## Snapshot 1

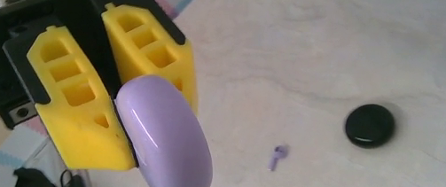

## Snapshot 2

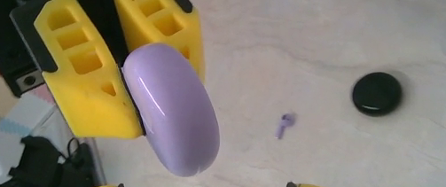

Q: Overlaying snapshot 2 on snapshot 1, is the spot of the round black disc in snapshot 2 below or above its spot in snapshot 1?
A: Above
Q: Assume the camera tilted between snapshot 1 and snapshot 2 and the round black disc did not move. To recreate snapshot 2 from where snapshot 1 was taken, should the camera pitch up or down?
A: Down
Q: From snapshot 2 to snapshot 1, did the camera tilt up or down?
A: Up
